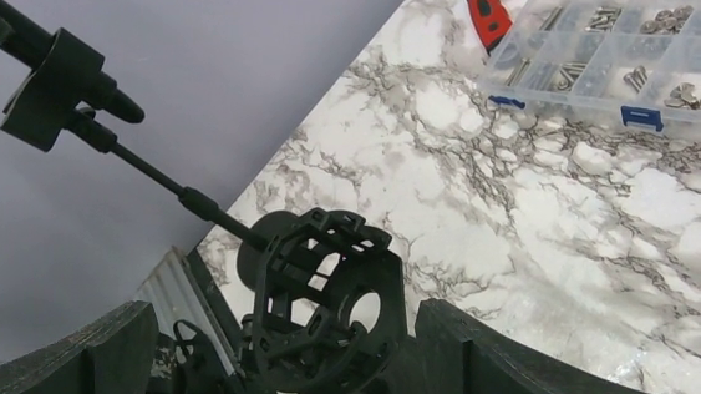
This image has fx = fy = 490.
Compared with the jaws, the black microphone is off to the left.
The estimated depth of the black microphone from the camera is 0.38 meters.
